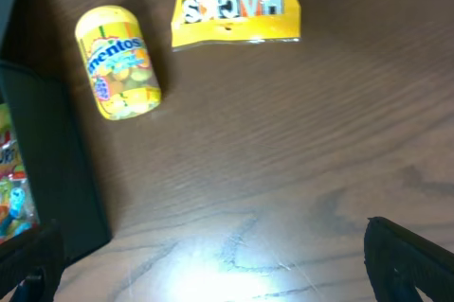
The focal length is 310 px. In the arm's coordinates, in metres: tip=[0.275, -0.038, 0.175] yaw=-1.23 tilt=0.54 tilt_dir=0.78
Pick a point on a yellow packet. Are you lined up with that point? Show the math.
Yellow packet: pixel (236, 7)
Going straight down, the gripper lands at: (262, 181)
Error right in the picture ~ -0.019 m
Error up in the picture ~ 0.152 m
Picture right, in the arm's axes = (cos(yaw), sin(yaw)) = (cos(-1.23), sin(-1.23)) = (0.334, -0.942)
Picture up, in the arm's axes = (-sin(yaw), cos(yaw)) = (0.942, 0.334)
Move = error right * picture right + error up * picture up = -0.019 * (0.334, -0.942) + 0.152 * (0.942, 0.334) = (0.137, 0.069) m
Target = tip + move = (0.275, -0.038) + (0.137, 0.069) = (0.412, 0.031) m
Length of the move = sqrt(0.137**2 + 0.069**2) = 0.153 m
Lined up (within 0.02 m)? 0.153 >= 0.02, so no
